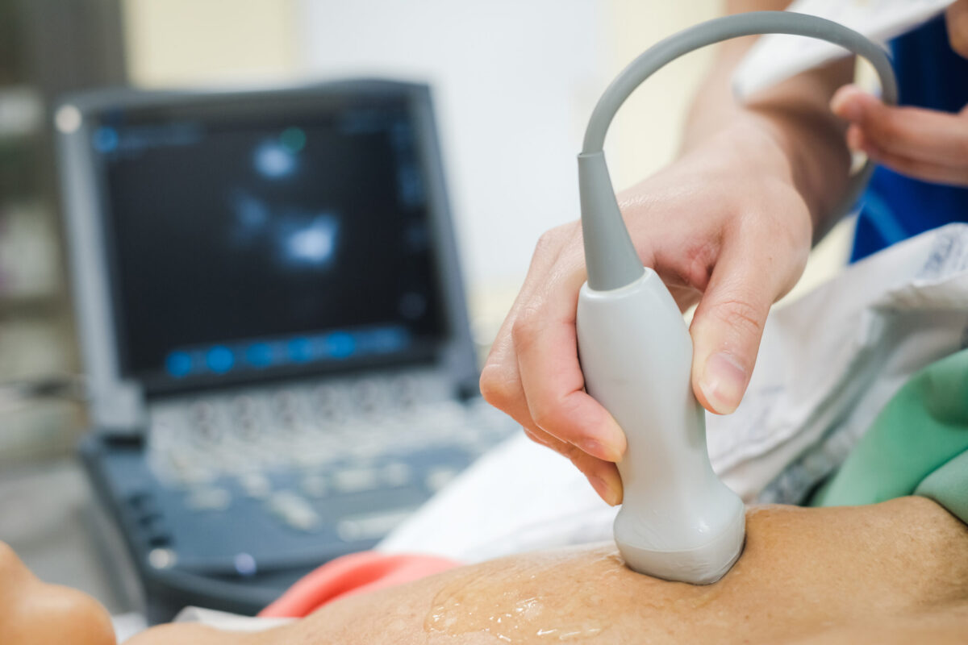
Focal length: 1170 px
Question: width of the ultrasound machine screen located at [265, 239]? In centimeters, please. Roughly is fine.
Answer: 22

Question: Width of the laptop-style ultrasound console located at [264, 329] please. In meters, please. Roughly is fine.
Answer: 0.33

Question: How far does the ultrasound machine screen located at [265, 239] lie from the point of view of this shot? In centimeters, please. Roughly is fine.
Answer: 79

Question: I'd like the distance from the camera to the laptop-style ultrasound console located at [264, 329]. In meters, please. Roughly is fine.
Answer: 0.79

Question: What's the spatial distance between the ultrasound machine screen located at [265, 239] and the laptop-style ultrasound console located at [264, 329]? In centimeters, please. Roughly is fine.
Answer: 6

